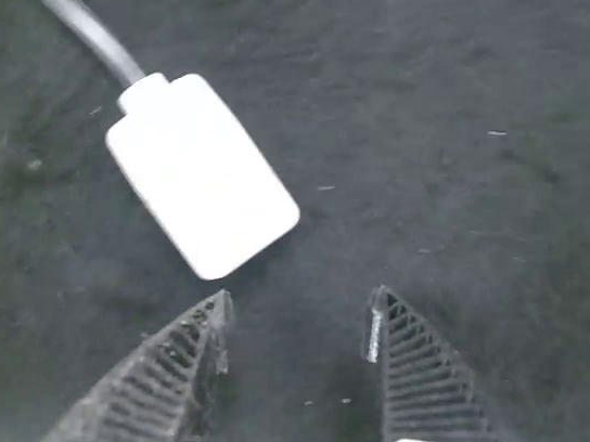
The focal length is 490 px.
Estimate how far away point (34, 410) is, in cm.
14.7
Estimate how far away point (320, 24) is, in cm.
14.2
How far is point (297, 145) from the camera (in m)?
0.144
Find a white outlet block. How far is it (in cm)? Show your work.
Position in the image: (202, 186)
Edge pixels: (134, 85), (257, 252)
Size in pixels = sqrt((257 - 134)^2 + (252 - 85)^2) = 207 px
Actual size: about 5.5 cm
Depth = focal length * actual size / size in pixels = 490 * 5.5 / 207 = 13.0 cm
